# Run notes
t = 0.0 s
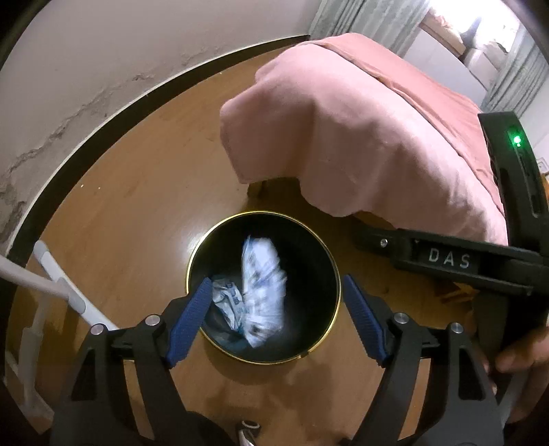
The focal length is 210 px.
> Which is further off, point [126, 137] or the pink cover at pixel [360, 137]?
My answer is point [126, 137].
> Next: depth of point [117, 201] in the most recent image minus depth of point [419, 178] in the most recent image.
21.4 centimetres.
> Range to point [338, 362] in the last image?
About 45.6 centimetres from the camera.
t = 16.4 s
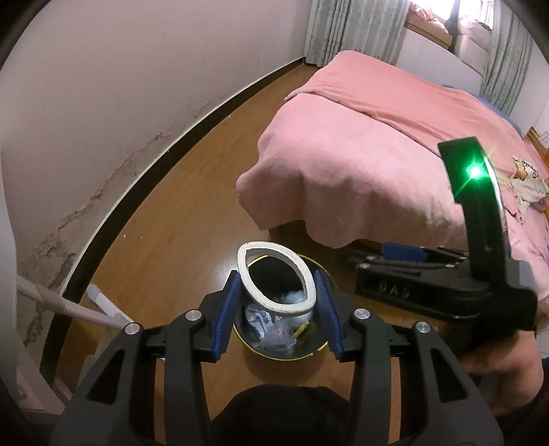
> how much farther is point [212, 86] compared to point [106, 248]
Close to 27.9 centimetres.
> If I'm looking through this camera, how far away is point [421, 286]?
About 7.8 centimetres.
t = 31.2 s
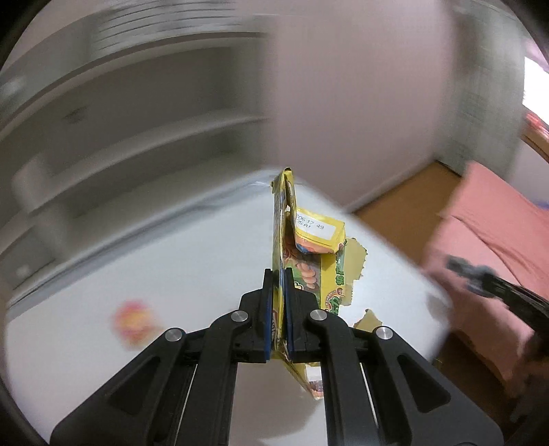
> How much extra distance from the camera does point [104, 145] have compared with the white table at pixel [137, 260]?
Around 4.8 centimetres deeper.
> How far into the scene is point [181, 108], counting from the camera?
That's 38.2 centimetres.
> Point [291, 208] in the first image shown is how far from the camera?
That's 62.1 centimetres.
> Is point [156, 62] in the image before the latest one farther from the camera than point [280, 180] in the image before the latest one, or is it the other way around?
I'd go with point [156, 62] in the image before the latest one.
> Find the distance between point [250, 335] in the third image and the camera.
Looks like 6.9 centimetres.
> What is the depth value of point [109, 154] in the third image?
Somewhere near 26.7 centimetres.
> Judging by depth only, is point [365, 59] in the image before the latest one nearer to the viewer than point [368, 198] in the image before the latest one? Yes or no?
no
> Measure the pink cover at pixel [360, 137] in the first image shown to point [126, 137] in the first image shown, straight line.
75.7 centimetres
